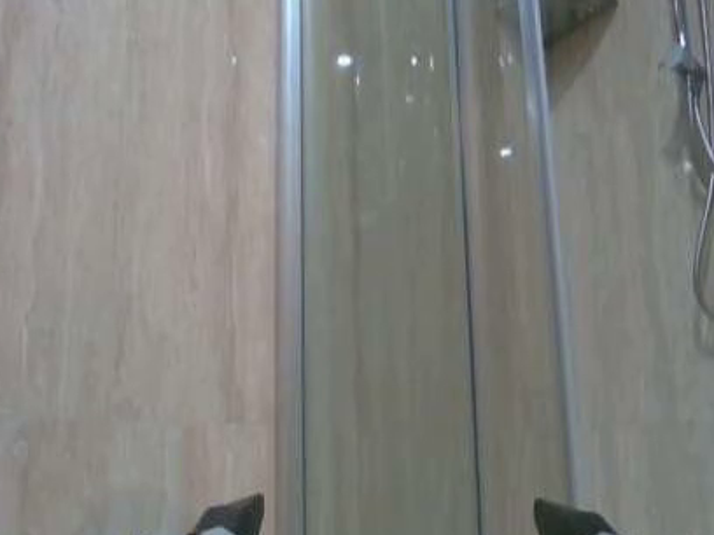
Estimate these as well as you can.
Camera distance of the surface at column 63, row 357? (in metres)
0.515 metres.
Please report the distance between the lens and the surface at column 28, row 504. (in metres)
0.477 metres.
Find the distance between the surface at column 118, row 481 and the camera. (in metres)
0.524 metres.
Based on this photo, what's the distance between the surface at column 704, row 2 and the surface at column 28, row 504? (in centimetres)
78.9 centimetres.
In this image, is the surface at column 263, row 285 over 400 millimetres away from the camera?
Yes.
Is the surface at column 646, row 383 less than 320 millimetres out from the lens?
No.
